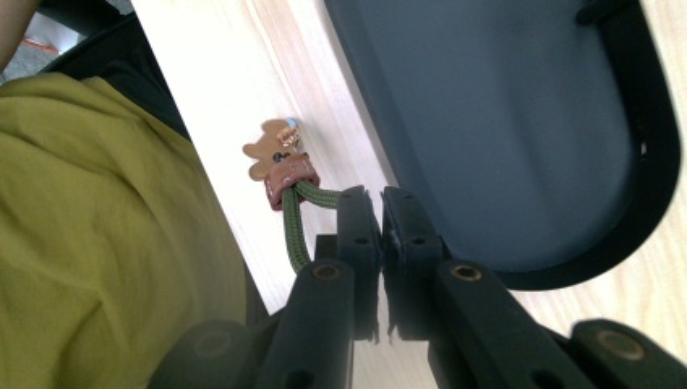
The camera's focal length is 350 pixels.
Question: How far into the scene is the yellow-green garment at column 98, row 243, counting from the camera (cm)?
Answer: Approximately 28.9cm.

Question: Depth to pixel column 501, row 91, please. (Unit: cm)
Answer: Approximately 22.9cm.

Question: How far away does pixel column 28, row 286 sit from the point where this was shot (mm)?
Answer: Approximately 283mm.

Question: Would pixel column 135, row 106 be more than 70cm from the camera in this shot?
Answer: No.

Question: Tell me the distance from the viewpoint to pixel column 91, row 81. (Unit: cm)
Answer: Approximately 34.9cm.

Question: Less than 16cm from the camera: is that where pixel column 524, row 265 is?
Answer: No.

